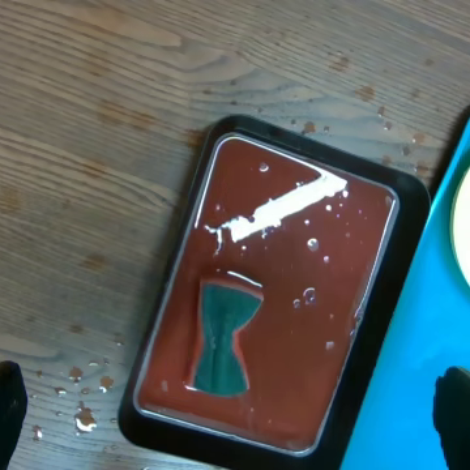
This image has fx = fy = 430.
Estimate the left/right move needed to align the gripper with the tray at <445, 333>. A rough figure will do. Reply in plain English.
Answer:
That's 198 millimeters right.
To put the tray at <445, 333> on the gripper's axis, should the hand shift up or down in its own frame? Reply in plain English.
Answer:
You'd move down.
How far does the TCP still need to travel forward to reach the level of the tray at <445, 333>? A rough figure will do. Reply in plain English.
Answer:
Close to 239 millimeters.
